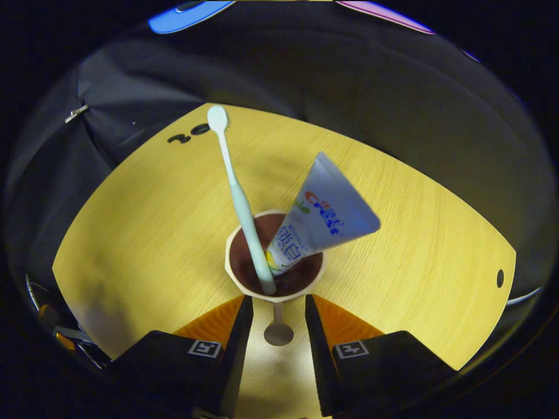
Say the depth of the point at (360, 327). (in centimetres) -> 8.5 centimetres
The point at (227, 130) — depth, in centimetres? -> 42.4 centimetres
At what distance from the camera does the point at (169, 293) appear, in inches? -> 9.1 inches
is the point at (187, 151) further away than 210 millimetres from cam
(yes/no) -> Yes
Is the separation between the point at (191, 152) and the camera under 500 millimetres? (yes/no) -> Yes
